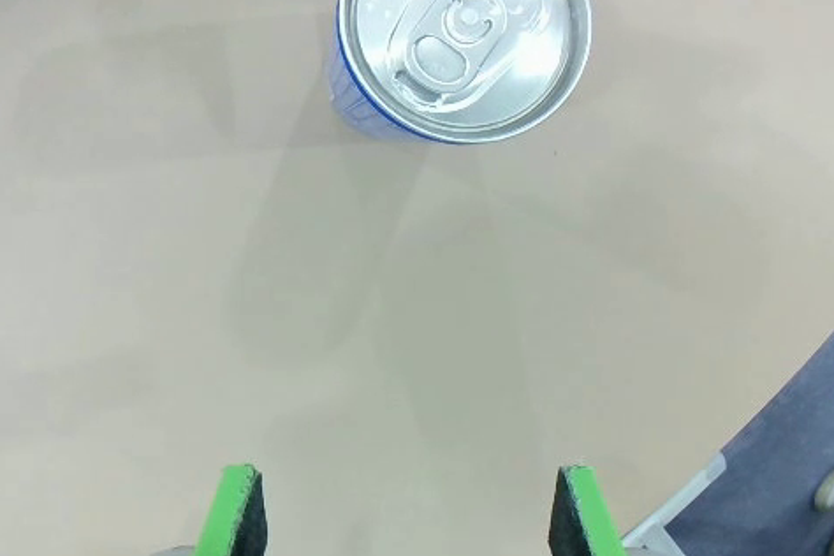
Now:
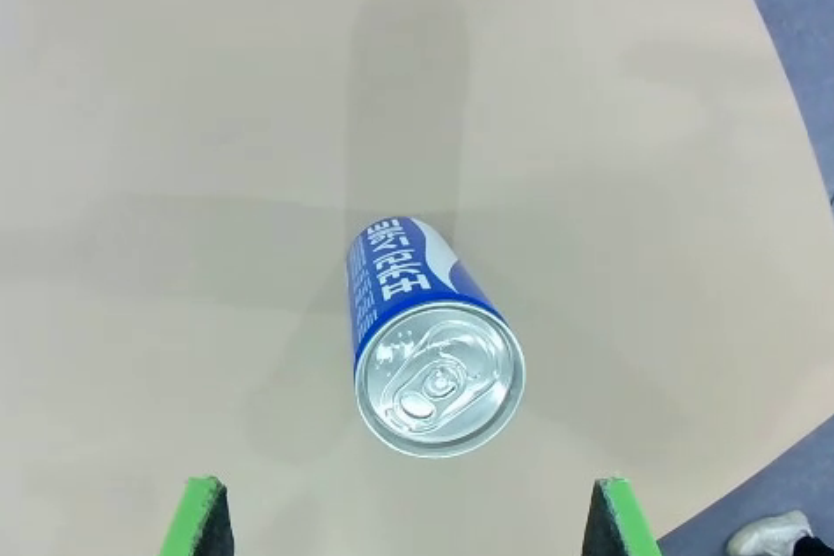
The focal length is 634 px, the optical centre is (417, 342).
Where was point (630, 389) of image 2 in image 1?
[699, 203]
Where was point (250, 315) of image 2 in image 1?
[219, 164]
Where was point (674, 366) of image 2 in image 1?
[742, 170]
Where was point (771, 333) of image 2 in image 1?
out of view
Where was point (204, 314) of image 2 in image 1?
[163, 174]
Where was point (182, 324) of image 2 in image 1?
[137, 193]
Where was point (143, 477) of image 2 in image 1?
[117, 414]
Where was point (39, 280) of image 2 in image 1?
out of view
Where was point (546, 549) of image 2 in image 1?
[639, 435]
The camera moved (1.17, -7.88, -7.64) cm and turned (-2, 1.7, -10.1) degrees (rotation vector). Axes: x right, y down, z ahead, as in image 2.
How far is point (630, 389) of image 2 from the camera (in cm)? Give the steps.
In image 1: (699, 203)
Lens distortion: too large to triangulate
Estimated depth ≈ 35.1 cm
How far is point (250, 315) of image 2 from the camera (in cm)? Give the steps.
In image 1: (219, 164)
Lens distortion: too large to triangulate
Estimated depth ≈ 30.8 cm
